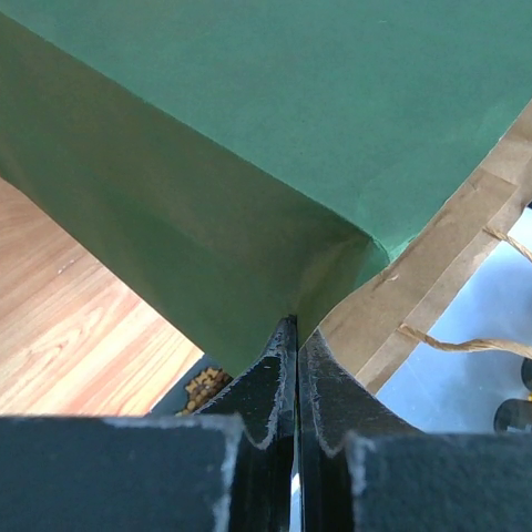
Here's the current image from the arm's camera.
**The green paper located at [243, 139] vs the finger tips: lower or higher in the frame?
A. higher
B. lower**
A.

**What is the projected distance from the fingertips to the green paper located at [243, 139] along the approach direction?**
1.7 cm

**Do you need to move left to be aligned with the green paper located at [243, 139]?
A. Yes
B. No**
A.

